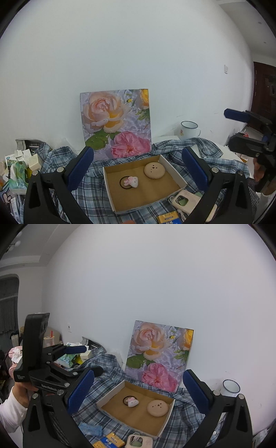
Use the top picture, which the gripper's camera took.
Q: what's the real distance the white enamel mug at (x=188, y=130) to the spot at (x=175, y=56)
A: 42.5 cm
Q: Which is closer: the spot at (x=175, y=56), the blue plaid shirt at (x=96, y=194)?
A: the blue plaid shirt at (x=96, y=194)
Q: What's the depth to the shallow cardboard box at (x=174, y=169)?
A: 33.3 cm
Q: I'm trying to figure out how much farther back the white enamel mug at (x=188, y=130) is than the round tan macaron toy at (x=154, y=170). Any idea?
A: 17.6 cm
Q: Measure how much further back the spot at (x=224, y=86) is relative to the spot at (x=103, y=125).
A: 36.4 cm
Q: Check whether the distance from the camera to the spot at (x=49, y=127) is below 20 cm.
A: no
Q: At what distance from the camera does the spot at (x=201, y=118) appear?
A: 74.5 cm
